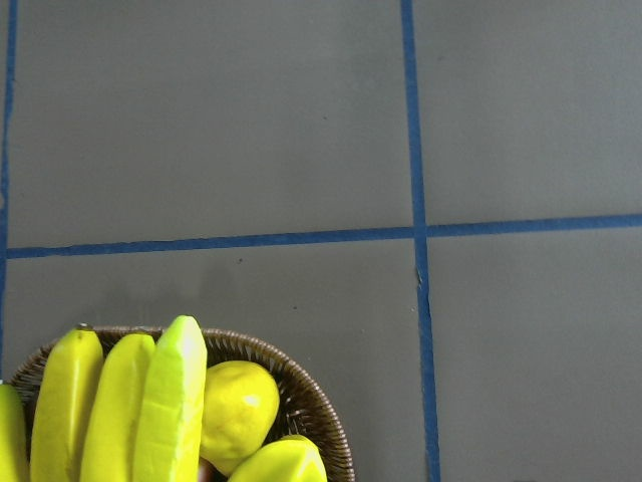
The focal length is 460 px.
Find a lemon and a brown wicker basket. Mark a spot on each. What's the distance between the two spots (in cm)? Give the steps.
Lemon: at (242, 391), depth ≈ 32.8 cm
Brown wicker basket: at (306, 412), depth ≈ 36.9 cm
Gap across the image ≈ 5.3 cm
Depth gap = 36.9 - 32.8 = 4.1 cm
Distance = √(gap across the image² + depth gap²) = √(5.3² + 4.1²) = 6.7 cm
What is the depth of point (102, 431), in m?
0.31
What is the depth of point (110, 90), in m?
0.45
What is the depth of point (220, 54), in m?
0.44
